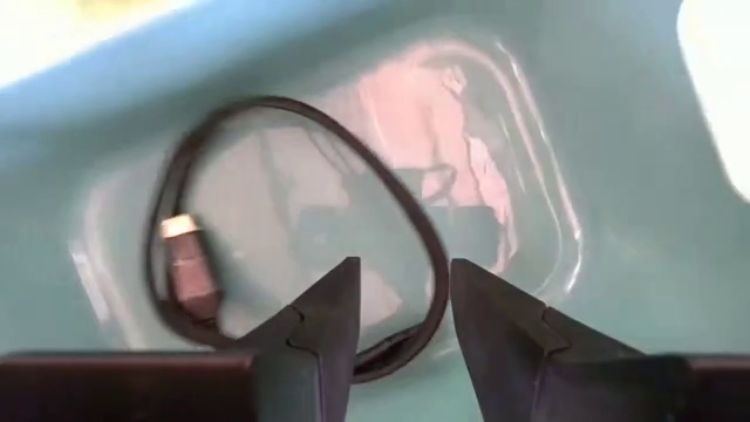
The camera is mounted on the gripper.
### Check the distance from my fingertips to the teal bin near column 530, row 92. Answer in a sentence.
I'd put it at 0.116 m.

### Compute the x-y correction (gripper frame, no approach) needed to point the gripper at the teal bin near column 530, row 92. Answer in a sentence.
Go 0.062 m right and 0.045 m up.

